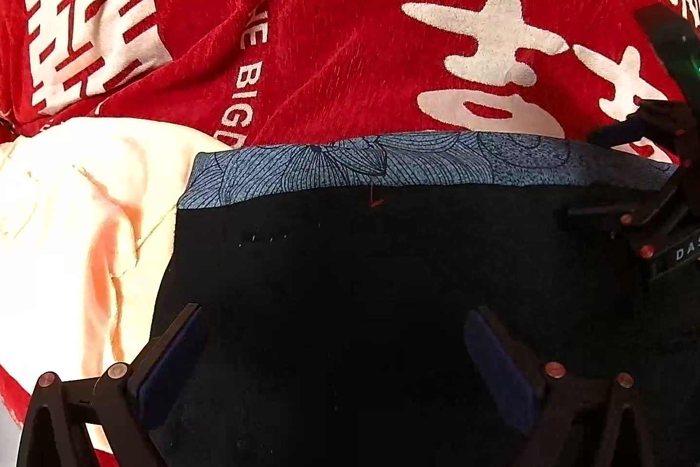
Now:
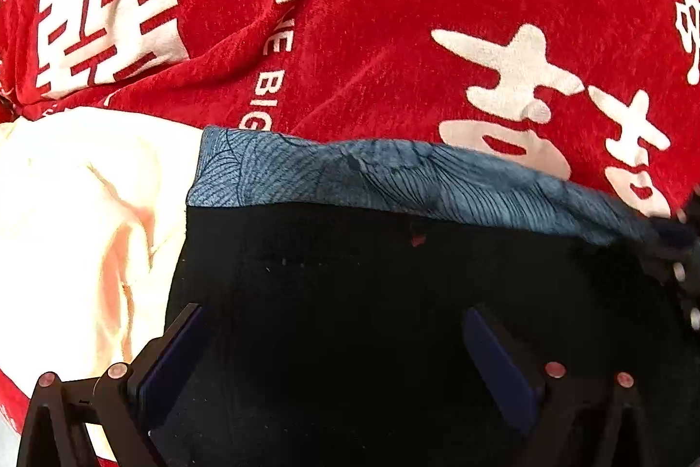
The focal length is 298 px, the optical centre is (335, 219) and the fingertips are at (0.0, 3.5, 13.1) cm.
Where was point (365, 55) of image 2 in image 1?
[338, 36]
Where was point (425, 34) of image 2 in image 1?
[395, 9]
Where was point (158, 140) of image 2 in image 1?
[145, 140]
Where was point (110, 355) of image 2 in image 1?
[100, 346]
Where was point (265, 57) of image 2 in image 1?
[243, 51]
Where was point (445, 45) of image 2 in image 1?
[417, 17]
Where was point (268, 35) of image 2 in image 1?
[242, 29]
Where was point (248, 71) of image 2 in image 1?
[228, 66]
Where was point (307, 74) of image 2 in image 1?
[283, 62]
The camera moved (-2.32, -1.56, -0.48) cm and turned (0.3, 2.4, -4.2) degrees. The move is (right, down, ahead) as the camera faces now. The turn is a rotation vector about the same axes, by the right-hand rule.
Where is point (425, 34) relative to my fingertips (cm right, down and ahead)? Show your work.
Same point in image 1: (395, 9)
Lens distortion: large, but it mostly cancels out here
With the camera's turn undone = (395, 9) rotated by (-0.3, -2.4, 4.2) degrees = (397, 18)
Parallax in x = 397 − 425 = -28 px
Pixels from centre = 397 − 335 = 62 px
Depth = (focal length × move right − pixels from centre × move ahead) / parallax = (298 × (-2.32) − 62 × (-0.48)) / (-28) = (-691.36 − (-29.76)) / (-28) = -661.6 / (-28) = 23.6 cm
Right of the camera ≈ 8.5 cm
Down from the camera ≈ -17.6 cm
Offset = (right, down, depth) − fingertips = (8.5, -17.6, 23.6) − (0.0, 3.5, 13.1) = (8.5, -21.1, 10.5) cm
Would closing now pinch that exact spot? no
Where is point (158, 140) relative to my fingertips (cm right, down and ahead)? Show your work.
Same point in image 1: (145, 140)
Lens distortion: too large to triangulate
Depth by eye ≈ 23.7 cm
Right of the camera ≈ -16.7 cm
Down from the camera ≈ -7.4 cm
Offset = (right, down, depth) − fingertips = (-16.7, -7.4, 23.7) − (0.0, 3.5, 13.1) = (-16.7, -10.9, 10.6) cm
Would closing now pinch that exact spot? no
